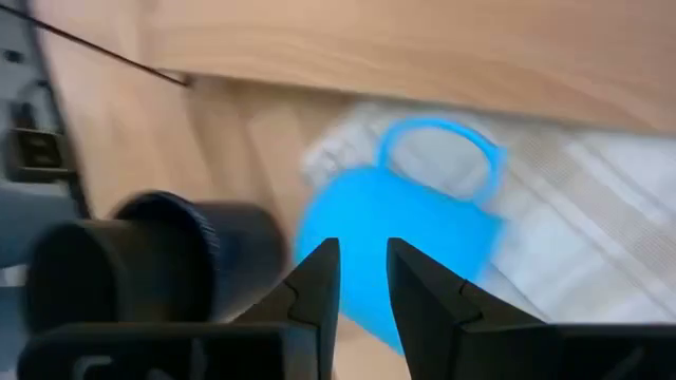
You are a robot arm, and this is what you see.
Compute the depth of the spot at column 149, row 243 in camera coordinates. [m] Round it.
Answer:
0.18 m
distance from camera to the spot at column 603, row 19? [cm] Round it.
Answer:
17 cm
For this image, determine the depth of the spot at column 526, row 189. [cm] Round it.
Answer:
20 cm
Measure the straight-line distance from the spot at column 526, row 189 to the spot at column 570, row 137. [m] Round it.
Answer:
0.04 m
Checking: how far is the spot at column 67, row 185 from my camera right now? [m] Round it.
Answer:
0.35 m
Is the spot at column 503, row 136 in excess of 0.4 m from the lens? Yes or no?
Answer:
no
